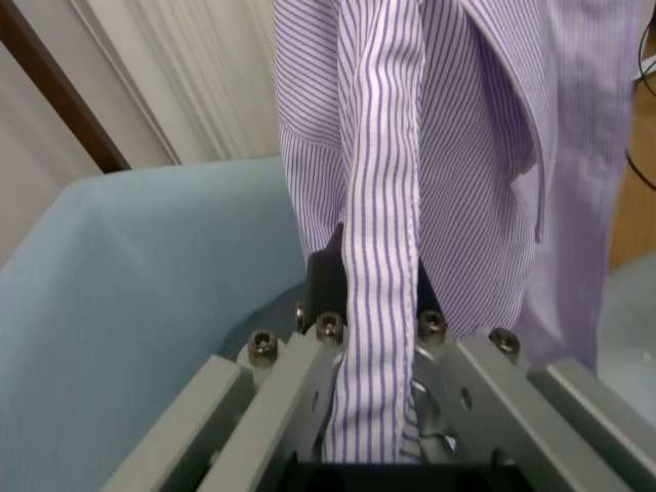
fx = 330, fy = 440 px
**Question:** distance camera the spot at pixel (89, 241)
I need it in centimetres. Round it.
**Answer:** Maybe 55 centimetres.

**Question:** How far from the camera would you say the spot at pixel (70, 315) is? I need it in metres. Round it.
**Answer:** That's 0.48 metres.

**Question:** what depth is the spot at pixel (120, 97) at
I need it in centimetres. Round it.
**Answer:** The depth is 92 centimetres.

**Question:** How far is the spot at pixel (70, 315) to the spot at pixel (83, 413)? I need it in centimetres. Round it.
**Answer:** It's about 11 centimetres.

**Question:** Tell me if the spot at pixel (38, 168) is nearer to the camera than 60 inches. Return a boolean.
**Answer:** True

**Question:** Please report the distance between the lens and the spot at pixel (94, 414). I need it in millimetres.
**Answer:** Estimated at 473 millimetres.

